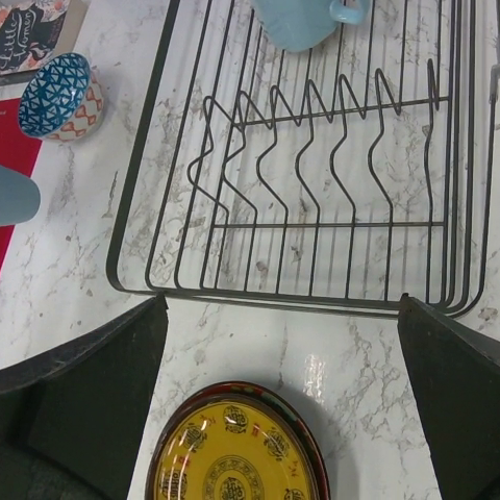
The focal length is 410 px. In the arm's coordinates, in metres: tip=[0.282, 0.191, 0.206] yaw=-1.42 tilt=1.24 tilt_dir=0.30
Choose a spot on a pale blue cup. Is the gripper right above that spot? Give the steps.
Pale blue cup: pixel (296, 25)
Going straight down, the gripper lands at: (380, 355)
Gap right in the picture ≈ -0.041 m
Gap up in the picture ≈ 0.292 m
Picture right, in the arm's axes = (cos(yaw), sin(yaw)) = (cos(-1.42), sin(-1.42)) = (0.150, -0.989)
Picture up, in the arm's axes = (-sin(yaw), cos(yaw)) = (0.989, 0.150)
Move = gap right × picture right + gap up × picture up = -0.041 × (0.150, -0.989) + 0.292 × (0.989, 0.150) = (0.283, 0.084) m
New position = tip + move = (0.282, 0.191) + (0.283, 0.084) = (0.565, 0.275) m
Distance to move = √(0.283² + 0.084²) = 0.295 m
Lined up (within 0.02 m)? 0.295 ≥ 0.02, so no
